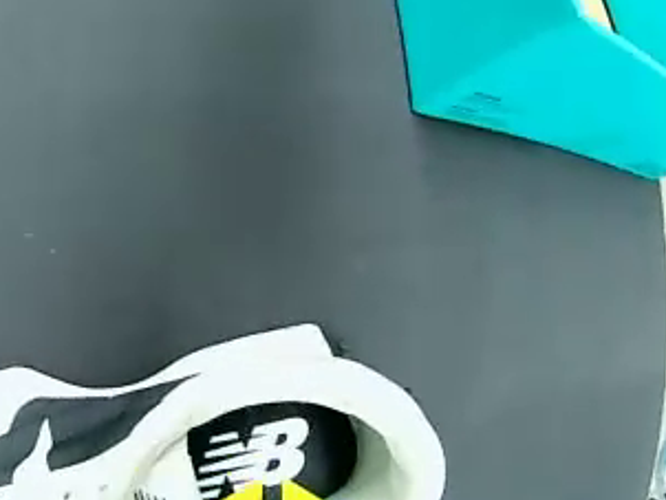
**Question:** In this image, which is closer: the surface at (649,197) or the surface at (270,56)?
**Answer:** Of the surface at (649,197) and the surface at (270,56), the camera is closer to the surface at (270,56).

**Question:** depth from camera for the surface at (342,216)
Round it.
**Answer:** The camera is separated from the surface at (342,216) by 26 cm.

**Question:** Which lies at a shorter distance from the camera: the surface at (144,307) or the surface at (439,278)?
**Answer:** In the depth comparison of the surface at (144,307) and the surface at (439,278), the closer one is the surface at (144,307).

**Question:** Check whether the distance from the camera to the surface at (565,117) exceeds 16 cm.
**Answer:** yes

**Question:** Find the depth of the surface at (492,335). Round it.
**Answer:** Relative to the camera, the surface at (492,335) sits at a depth of 29 cm.

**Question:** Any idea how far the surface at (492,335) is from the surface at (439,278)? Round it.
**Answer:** Measured point to point, the surface at (492,335) and the surface at (439,278) are 6 cm apart.

